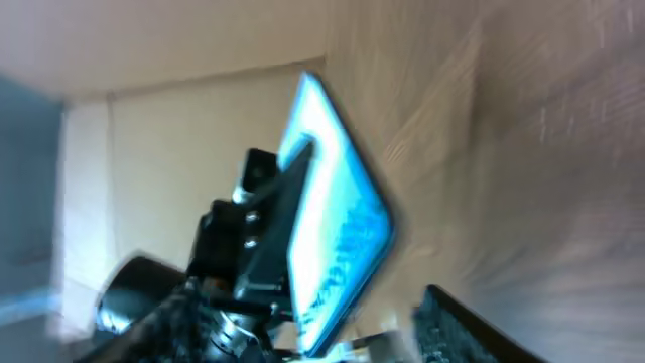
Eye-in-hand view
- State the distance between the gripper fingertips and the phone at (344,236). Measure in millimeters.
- about 30 mm
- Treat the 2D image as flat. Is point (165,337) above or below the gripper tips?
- below
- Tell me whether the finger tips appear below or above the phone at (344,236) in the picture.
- below
